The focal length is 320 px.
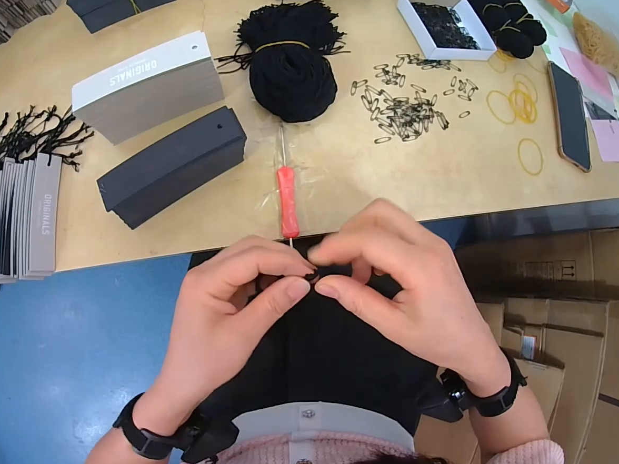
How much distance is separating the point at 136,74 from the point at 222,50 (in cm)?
13.0

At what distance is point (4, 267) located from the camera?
9.09 inches

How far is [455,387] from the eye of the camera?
0.796 ft

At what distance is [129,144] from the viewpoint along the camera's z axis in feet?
0.94

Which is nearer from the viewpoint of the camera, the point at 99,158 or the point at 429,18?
the point at 99,158

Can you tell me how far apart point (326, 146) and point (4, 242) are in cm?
36.4

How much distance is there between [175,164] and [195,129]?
0.03 m

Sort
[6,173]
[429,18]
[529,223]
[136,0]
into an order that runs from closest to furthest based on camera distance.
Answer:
[6,173], [136,0], [429,18], [529,223]

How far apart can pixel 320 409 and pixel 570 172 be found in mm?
468

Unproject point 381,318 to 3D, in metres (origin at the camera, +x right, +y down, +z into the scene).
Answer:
(0.047, 0.054, 0.198)

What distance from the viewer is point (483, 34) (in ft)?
1.07

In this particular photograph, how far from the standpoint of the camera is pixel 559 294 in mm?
614

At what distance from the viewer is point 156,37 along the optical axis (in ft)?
1.02

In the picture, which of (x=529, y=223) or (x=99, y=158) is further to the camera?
(x=529, y=223)

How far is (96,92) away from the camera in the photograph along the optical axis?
0.21m

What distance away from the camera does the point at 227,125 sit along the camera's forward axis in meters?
0.24

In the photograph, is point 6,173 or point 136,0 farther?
point 136,0

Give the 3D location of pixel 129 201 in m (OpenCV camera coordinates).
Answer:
(-0.148, -0.027, 0.238)

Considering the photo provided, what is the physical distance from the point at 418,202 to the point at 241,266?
7.62 inches

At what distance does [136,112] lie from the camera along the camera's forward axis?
0.25 m

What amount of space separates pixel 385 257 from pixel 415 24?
1.041 feet

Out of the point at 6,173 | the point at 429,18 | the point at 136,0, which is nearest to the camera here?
the point at 6,173

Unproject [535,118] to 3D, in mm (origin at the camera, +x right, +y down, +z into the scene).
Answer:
(316, -160, 346)
